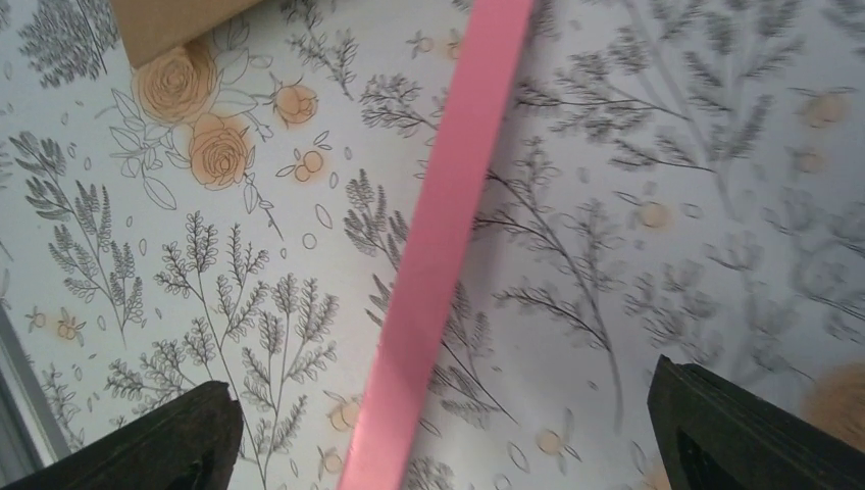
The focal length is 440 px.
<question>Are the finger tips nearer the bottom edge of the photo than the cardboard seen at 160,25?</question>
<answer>Yes.</answer>
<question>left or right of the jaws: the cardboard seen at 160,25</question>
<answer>Should be left.</answer>
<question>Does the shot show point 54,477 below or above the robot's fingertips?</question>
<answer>In the shot, point 54,477 is below the robot's fingertips.</answer>
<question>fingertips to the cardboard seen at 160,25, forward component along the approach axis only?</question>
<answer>Around 11.0 centimetres forward.</answer>
